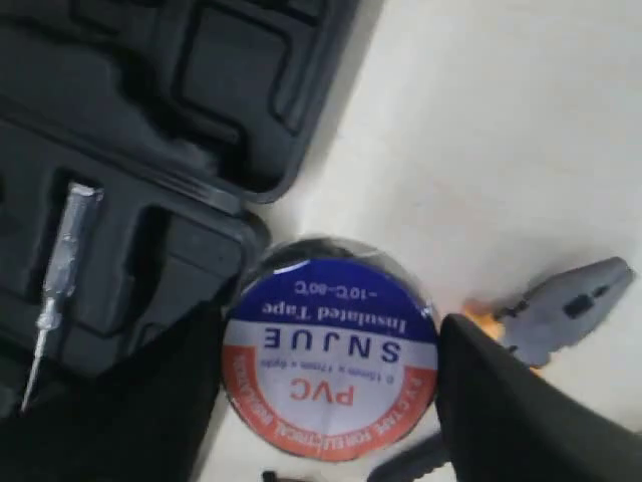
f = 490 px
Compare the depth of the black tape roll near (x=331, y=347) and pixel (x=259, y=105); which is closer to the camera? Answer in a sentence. It's the black tape roll near (x=331, y=347).
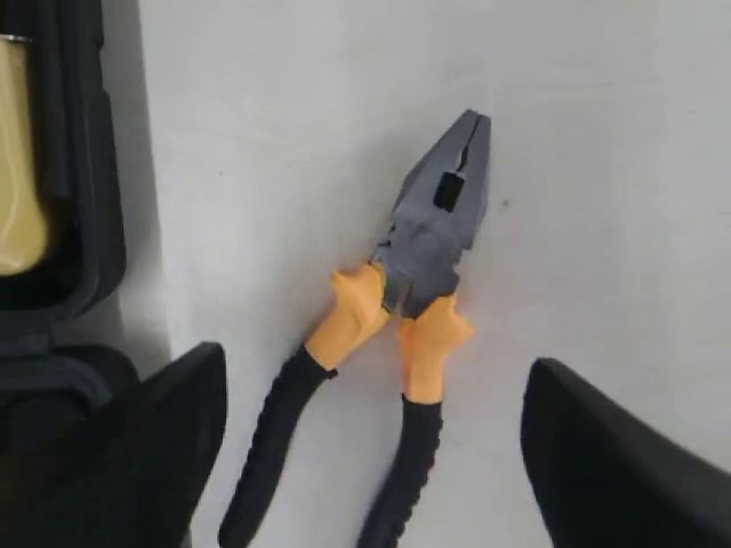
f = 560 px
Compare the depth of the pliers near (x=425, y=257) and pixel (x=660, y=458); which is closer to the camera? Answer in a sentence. It's pixel (x=660, y=458).
